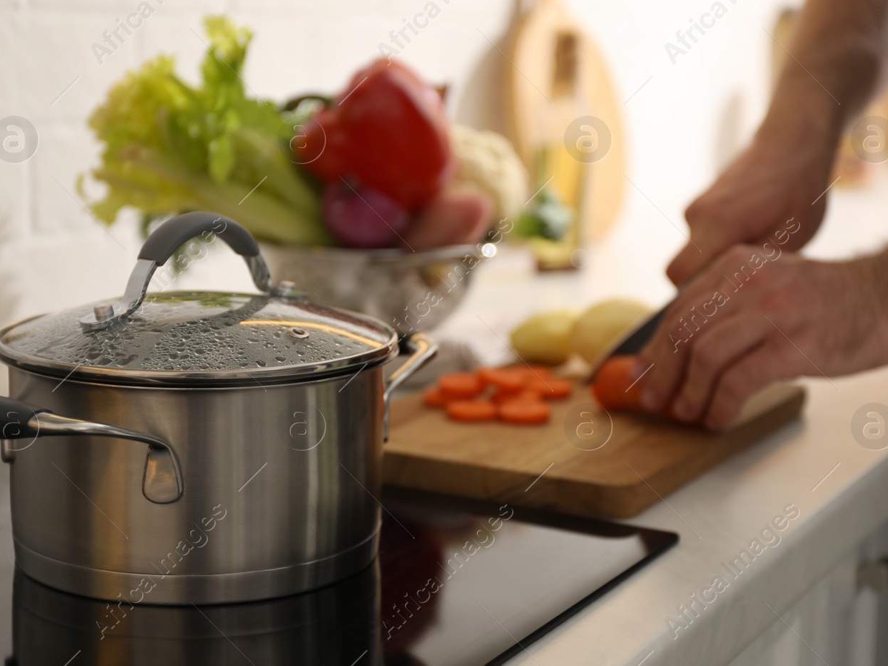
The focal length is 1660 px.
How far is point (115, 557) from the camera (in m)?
0.830
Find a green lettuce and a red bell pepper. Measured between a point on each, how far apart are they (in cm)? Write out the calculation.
Green lettuce: at (203, 149), depth ≈ 120.9 cm
Red bell pepper: at (382, 136), depth ≈ 121.1 cm
Offset in the image plane ≈ 13.1 cm
Depth offset = 121.1 - 120.9 = 0.2 cm
Total distance = √(offset in the image plane² + depth offset²) = √(13.1² + 0.2²) = 13.1 cm
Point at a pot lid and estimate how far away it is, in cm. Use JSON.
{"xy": [198, 329], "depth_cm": 84.0}
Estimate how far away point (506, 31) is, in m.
1.759
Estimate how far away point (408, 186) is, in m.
1.224
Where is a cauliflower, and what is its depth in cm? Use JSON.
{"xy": [489, 170], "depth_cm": 131.4}
